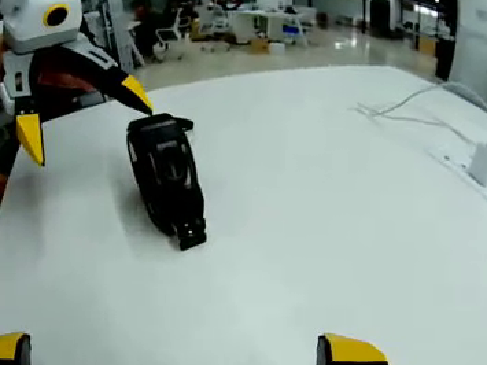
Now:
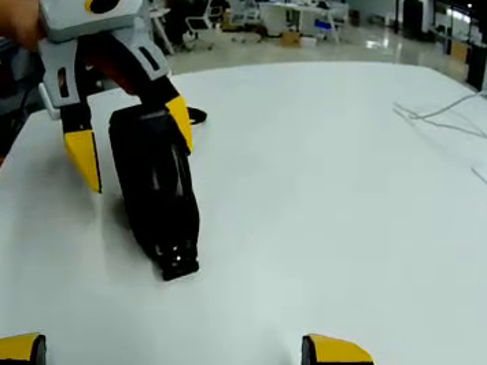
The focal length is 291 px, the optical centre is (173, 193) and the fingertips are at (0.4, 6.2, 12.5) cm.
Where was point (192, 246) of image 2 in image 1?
[201, 222]
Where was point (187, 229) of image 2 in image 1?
[195, 211]
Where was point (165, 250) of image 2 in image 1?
[178, 226]
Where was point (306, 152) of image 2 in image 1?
[280, 149]
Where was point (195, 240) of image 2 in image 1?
[202, 218]
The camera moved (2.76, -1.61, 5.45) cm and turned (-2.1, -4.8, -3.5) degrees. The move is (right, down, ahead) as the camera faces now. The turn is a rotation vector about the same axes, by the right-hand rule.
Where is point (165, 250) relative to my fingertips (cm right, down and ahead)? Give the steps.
Same point in image 1: (178, 226)
Lens distortion: small
Corrected for the turn = (178, 226) rotated by (2.1, 4.8, 3.5) degrees = (201, 216)
Disparity in x = 201 − 165 = 36 px
Pixels from centre = 201 − 173 = 28 px
Depth = (focal length × move right − pixels from centre × move ahead) / disparity = (291 × 2.76 − 28 × 5.45) / 36 = (803.16 − 152.6) / 36 = 650.56 / 36 = 18.1 cm
Right of the camera = (x − centre x) × depth / focal length = (165 − 173) × 18.1 / 291 = -0.5 cm
Down from the camera = (y − centre y) × depth / focal length = (250 − 193) × 18.1 / 291 = 3.5 cm
Offset = (right, down, depth) − fingertips = (-0.5, 3.5, 18.1) − (0.4, 6.2, 12.5) = (-0.9, -2.7, 5.6) cm
Between the fingers? no
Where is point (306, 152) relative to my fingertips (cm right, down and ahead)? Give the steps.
Same point in image 1: (280, 149)
Lens distortion: too large to triangulate
Depth ≈ 26.4 cm
Right of the camera ≈ 13.1 cm
Down from the camera ≈ -4.0 cm
Offset = (right, down, depth) − fingertips = (13.1, -4.0, 26.4) − (0.4, 6.2, 12.5) = (12.7, -10.2, 13.9) cm
Between the fingers? no
